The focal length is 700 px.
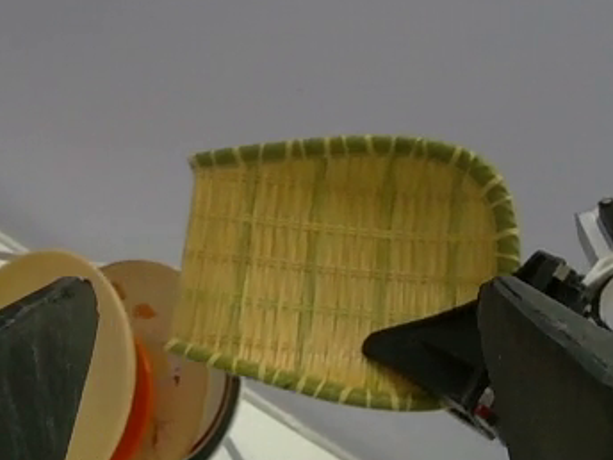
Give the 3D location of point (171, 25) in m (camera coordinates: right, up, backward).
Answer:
(-0.143, 0.217, -0.738)

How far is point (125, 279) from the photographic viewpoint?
2.062ft

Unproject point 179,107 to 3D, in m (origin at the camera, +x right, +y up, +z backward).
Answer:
(-0.142, 0.137, -0.778)

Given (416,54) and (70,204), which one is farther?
(70,204)

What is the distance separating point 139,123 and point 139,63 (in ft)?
0.23

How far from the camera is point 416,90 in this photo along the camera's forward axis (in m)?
0.77

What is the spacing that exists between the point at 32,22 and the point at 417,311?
543 mm

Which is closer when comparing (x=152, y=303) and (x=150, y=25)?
(x=152, y=303)

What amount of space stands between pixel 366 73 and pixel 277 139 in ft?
0.41

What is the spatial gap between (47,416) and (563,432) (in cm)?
8.7

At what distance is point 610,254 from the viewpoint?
1.326ft

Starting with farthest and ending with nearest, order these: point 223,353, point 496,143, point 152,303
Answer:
point 496,143, point 152,303, point 223,353

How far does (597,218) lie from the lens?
41.8 centimetres

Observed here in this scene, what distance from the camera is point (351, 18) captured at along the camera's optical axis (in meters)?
0.74

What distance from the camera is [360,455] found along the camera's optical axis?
1007 millimetres

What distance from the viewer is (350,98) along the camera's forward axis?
778mm

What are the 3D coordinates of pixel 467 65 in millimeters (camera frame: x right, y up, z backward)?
(178, 182, -762)

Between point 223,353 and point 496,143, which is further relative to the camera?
point 496,143

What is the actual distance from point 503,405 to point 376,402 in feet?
0.89

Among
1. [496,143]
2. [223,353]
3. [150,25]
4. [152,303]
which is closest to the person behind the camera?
[223,353]

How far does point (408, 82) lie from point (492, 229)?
389 mm

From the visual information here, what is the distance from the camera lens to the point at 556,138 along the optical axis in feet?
2.63

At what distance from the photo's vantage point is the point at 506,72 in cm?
76.7
